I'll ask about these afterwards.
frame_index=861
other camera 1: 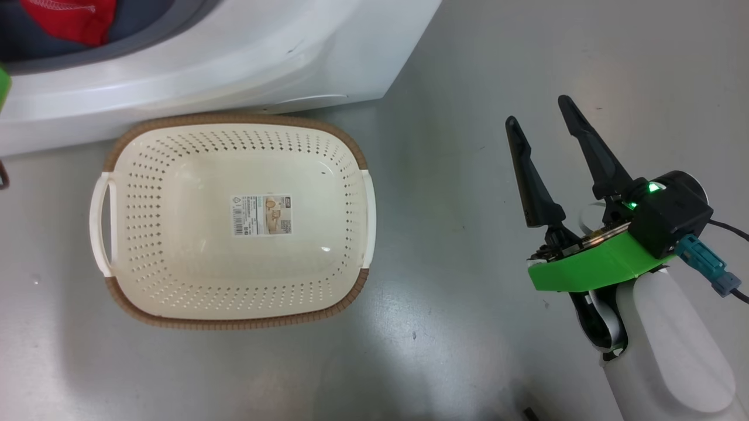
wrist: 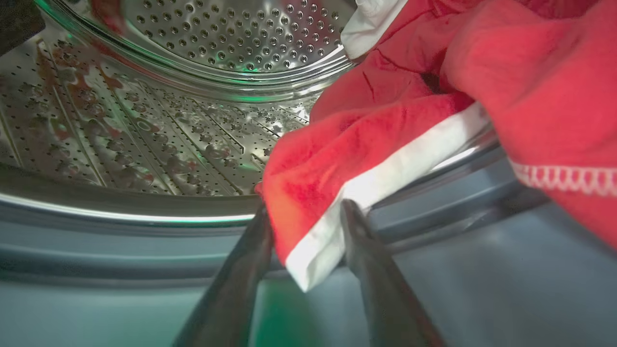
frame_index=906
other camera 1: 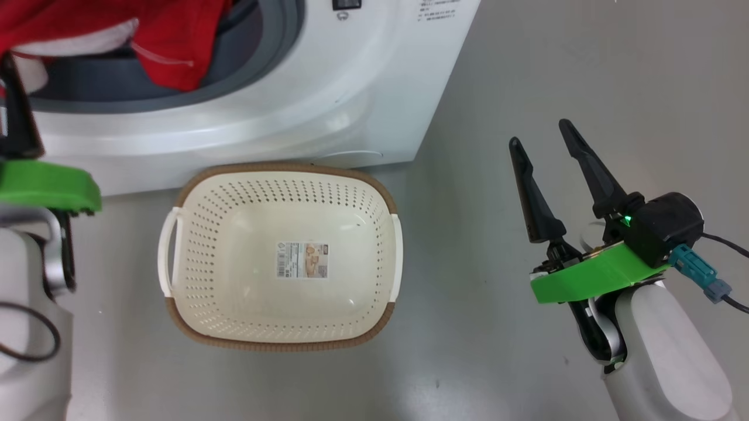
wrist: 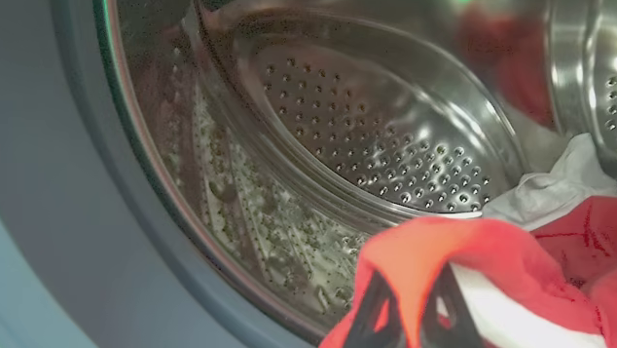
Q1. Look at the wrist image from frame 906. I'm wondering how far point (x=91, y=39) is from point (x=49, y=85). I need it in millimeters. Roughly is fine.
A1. 32 millimetres or so.

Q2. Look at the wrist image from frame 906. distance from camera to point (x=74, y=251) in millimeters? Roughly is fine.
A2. Roughly 164 millimetres.

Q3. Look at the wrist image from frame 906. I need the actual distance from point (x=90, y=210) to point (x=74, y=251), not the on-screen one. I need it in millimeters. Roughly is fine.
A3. About 18 millimetres apart.

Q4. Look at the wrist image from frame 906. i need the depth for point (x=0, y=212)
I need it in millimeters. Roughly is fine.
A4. Roughly 141 millimetres.

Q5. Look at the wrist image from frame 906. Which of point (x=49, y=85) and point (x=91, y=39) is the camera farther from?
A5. That would be point (x=91, y=39).

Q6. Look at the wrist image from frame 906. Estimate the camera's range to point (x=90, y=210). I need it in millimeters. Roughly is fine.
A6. 177 millimetres, roughly.

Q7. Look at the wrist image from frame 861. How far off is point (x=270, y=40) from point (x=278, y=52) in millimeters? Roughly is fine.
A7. Around 18 millimetres.

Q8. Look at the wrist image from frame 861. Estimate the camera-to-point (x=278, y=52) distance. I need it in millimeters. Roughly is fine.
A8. The camera is 316 millimetres from point (x=278, y=52).

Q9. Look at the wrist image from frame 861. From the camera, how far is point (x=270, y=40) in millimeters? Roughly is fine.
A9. That's 307 millimetres.

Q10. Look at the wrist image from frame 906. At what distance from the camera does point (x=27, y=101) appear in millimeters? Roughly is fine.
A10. Roughly 154 millimetres.

